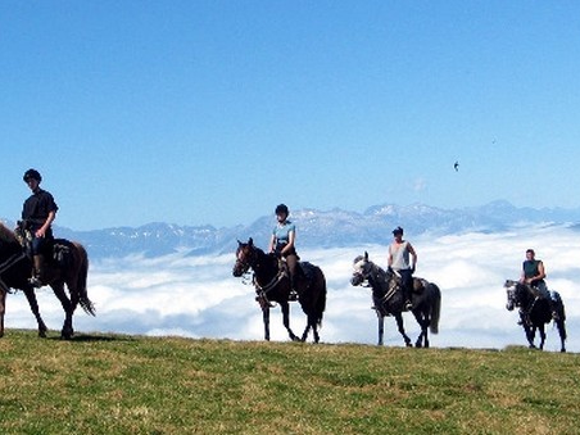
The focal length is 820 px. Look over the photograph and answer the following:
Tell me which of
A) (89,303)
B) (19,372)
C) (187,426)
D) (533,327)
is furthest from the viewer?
(533,327)

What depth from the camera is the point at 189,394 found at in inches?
707

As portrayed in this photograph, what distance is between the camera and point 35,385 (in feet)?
57.8

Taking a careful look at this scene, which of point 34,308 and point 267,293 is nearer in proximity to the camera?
point 34,308

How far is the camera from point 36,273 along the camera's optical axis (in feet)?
77.0

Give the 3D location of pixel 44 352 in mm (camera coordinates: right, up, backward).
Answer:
(-6375, -3505, -20972)

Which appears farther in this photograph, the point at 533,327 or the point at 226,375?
the point at 533,327

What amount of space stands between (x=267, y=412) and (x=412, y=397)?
4.18 m

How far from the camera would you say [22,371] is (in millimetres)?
18697

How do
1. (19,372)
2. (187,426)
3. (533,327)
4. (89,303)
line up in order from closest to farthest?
(187,426) < (19,372) < (89,303) < (533,327)

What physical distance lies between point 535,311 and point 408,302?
6.42 meters

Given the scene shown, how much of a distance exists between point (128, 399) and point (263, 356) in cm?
699

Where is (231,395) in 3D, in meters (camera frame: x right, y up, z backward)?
(-1.29, -3.95, -18.19)

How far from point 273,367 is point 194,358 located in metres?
2.25

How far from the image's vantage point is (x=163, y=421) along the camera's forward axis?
15.5 meters

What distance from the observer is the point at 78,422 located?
15.0 m

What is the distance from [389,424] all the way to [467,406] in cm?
287

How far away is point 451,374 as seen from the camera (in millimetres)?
22479

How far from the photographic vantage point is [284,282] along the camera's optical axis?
94.6 ft

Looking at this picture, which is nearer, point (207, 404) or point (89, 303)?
point (207, 404)

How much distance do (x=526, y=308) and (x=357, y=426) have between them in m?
20.4

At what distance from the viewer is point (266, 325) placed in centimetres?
2756

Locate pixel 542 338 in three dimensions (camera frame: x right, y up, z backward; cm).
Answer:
(1060, -509, -3561)
